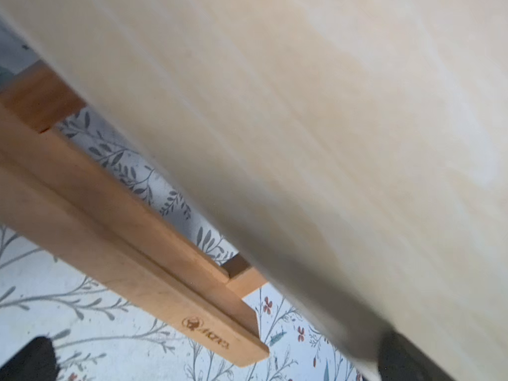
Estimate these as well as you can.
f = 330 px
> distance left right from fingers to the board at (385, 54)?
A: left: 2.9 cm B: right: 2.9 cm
B
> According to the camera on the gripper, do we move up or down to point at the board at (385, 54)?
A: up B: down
A
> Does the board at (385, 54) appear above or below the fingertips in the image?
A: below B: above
B
